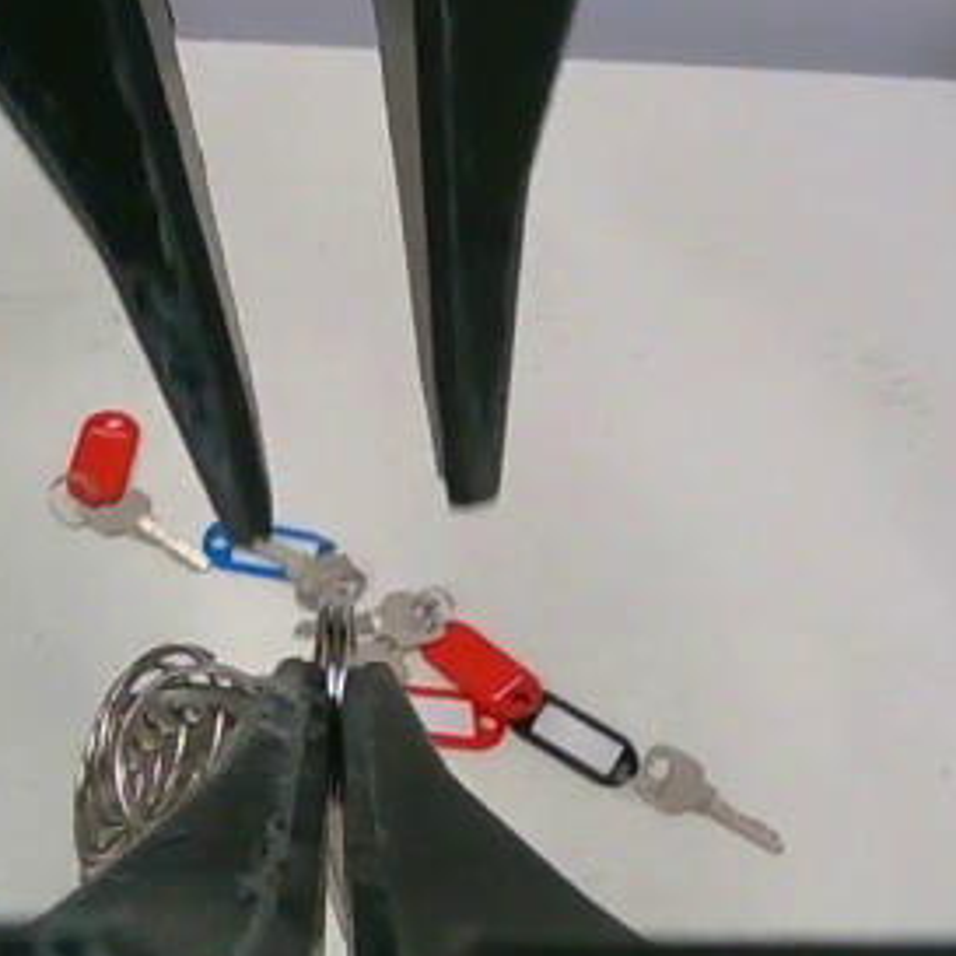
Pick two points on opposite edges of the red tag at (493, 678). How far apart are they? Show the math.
Real span ≈ 4.0 cm
Opposite edges: (444, 634), (530, 712)
Apparent span = √((530 - 444)² + (712 - 634)²) = 116 px
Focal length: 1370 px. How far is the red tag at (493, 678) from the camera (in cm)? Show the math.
Depth = focal length × real span / apparent span = 1370 × 4.0 / 116 = 47.2 cm
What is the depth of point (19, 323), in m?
0.555
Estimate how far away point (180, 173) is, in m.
0.113
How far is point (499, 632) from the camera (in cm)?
49.1
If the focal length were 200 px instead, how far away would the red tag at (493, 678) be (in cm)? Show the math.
Depth = focal length × real span / apparent span = 200 × 4.0 / 116 = 6.9 cm
